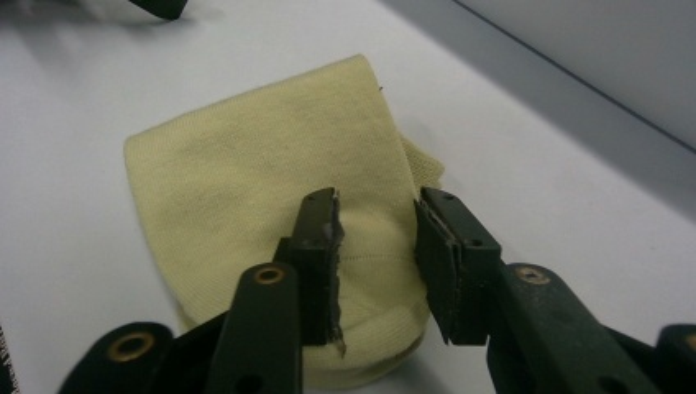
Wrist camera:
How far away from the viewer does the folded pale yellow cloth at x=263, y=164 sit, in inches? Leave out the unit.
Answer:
5.1
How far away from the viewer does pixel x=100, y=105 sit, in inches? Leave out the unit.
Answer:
6.5
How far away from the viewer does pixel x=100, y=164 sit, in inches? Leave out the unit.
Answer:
5.8
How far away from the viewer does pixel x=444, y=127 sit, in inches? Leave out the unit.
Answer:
6.0
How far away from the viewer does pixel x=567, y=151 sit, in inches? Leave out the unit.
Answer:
5.6
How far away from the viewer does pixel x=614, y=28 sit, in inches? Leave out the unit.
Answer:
5.3
